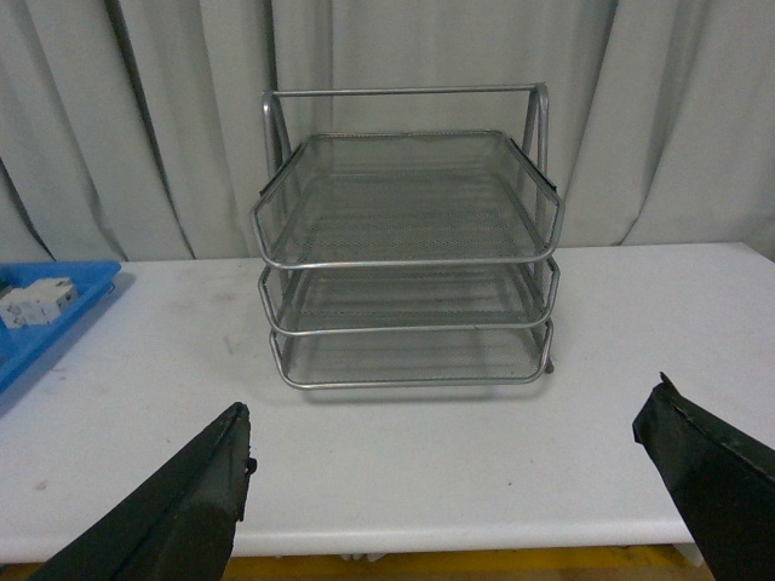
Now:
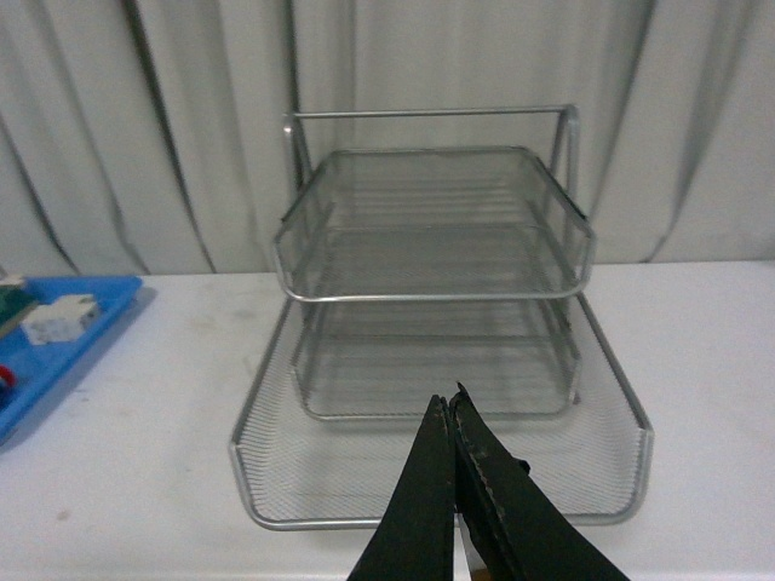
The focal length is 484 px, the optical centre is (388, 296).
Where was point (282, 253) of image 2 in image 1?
[261, 223]
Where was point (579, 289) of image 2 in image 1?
[549, 253]
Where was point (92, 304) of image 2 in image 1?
[69, 287]
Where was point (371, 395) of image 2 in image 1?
[350, 368]
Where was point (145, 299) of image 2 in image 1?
[124, 284]
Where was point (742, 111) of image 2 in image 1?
[704, 96]
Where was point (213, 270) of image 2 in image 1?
[193, 256]
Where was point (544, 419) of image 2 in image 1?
[519, 387]
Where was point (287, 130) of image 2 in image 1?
[266, 108]
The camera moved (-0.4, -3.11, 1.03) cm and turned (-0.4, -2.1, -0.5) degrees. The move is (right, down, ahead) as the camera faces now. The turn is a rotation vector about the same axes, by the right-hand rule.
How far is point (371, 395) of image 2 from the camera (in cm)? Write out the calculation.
Same point in image 1: (350, 368)
Lens distortion: small
Without the rotation = (350, 368) rotated by (0.4, 2.1, 0.5) degrees = (367, 364)
Parallax in y = 364 - 395 = -31 px
Pixels from centre = 364 - 296 = 68 px
Depth = (focal length · move down - pixels from centre · move ahead) / parallax = (484 · (-3.11) - 68 · 1.03) / (-31) = (-1505.24 - 70.04) / (-31) = -1575.28 / (-31) = 50.8 cm
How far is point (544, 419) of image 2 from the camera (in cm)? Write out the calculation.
Same point in image 1: (519, 387)
Lens distortion: small
Without the rotation = (519, 387) rotated by (0.4, 2.1, 0.5) degrees = (537, 386)
Parallax in y = 386 - 419 = -33 px
Pixels from centre = 386 - 296 = 90 px
Depth = (focal length · move down - pixels from centre · move ahead) / parallax = (484 · (-3.11) - 90 · 1.03) / (-33) = (-1505.24 - 92.7) / (-33) = -1597.94 / (-33) = 48.4 cm
